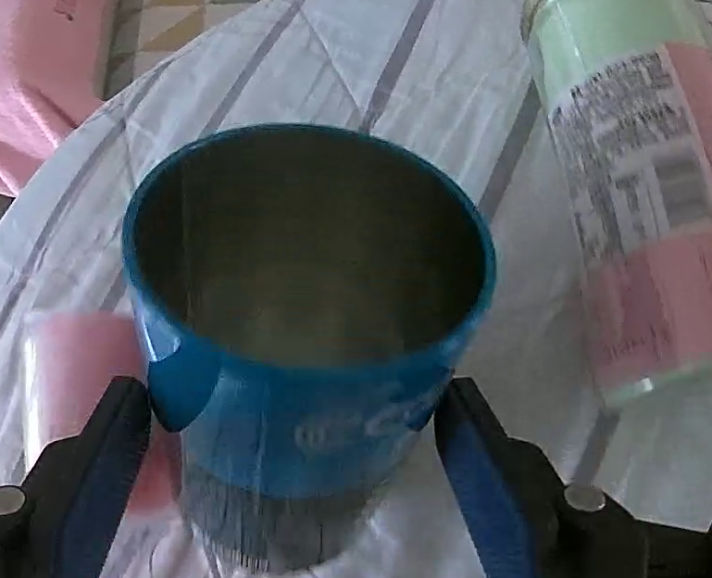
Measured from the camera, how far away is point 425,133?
21.0cm

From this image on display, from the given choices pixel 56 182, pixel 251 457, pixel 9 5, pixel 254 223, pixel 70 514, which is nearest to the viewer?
pixel 70 514

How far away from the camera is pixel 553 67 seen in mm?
156

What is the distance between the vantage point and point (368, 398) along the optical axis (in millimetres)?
87

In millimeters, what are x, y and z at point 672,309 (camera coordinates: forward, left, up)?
(117, -73, -6)

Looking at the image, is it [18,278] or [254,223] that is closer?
[254,223]

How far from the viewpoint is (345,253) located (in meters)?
0.126

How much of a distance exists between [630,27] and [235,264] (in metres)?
0.124

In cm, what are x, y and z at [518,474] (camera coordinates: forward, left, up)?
(8.6, -2.7, -3.0)

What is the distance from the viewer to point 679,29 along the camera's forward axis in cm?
13.0

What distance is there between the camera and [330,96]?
0.745 ft

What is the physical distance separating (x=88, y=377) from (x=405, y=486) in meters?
0.104

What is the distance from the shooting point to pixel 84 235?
9.47 inches

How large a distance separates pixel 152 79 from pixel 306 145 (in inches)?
7.64

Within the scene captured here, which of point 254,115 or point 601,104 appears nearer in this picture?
point 601,104

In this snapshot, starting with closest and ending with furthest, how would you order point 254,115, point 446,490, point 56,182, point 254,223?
point 254,223 < point 446,490 < point 254,115 < point 56,182

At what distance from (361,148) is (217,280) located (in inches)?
1.62

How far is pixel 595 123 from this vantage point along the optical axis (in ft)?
0.455

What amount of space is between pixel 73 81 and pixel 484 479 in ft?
2.453

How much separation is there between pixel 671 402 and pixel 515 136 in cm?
10.8

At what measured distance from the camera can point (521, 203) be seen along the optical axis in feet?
0.630

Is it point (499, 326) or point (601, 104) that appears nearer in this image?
point (601, 104)

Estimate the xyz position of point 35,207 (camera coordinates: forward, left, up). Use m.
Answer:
(0.257, 0.163, 0.040)
